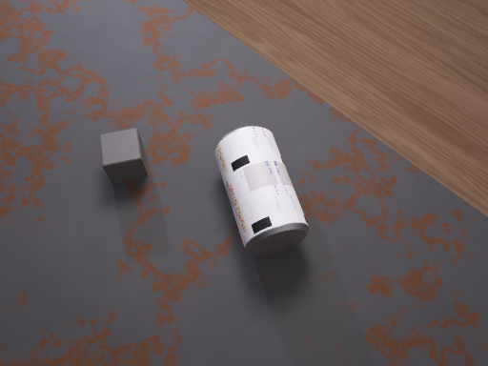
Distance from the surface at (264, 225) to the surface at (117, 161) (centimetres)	17.4
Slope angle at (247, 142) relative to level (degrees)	3
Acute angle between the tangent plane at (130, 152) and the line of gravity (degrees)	90
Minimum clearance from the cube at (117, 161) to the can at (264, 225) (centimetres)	7.7
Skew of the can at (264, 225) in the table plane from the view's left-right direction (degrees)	73
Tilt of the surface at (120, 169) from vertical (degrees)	0
